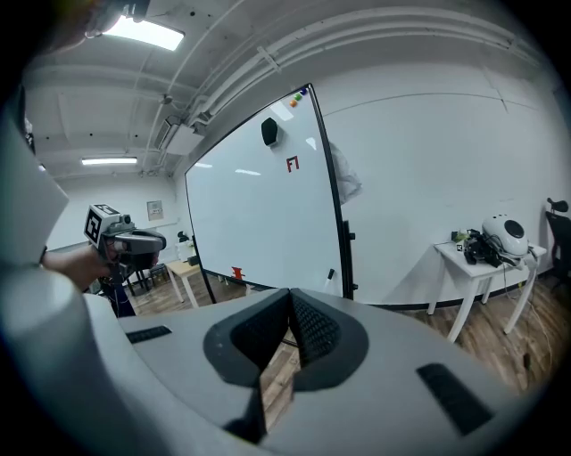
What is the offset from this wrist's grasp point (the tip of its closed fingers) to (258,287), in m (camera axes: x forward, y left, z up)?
(0.628, 0.161, -0.306)

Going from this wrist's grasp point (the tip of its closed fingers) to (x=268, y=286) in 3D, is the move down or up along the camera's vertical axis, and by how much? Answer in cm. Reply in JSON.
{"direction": "down", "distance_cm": 27.6}

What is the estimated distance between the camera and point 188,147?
2.233m

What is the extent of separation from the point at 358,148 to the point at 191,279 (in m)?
4.119

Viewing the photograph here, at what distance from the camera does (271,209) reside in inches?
23.38

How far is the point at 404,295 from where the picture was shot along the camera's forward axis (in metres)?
1.057

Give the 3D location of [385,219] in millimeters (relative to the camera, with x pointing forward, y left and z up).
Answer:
(1089, -918, 58)

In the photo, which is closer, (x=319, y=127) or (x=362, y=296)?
(x=319, y=127)

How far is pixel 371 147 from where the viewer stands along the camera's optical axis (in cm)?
102.7

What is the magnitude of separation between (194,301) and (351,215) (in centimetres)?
208.0

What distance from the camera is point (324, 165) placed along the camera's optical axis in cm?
44.5

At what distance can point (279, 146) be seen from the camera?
1.700 ft

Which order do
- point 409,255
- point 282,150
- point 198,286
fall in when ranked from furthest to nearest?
point 198,286, point 409,255, point 282,150

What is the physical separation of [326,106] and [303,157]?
4.175 ft

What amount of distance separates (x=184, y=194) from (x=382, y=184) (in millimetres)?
4297

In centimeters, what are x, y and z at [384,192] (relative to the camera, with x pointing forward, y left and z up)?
(105.3, -89.2, 30.1)

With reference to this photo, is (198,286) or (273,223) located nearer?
(273,223)

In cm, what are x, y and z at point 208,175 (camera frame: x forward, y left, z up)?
(82.2, 54.4, 34.5)

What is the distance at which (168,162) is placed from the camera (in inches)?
117.54

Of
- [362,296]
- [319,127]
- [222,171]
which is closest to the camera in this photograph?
[319,127]

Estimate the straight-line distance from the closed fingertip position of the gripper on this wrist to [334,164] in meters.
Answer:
0.466

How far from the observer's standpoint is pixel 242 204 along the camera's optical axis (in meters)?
0.686

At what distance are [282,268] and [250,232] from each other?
25.0 cm

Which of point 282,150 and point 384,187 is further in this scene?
point 384,187

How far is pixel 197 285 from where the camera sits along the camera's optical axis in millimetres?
2514

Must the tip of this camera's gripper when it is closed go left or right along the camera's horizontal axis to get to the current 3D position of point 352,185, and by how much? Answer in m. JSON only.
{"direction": "right", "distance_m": 0.239}

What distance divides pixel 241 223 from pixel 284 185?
33.0 cm
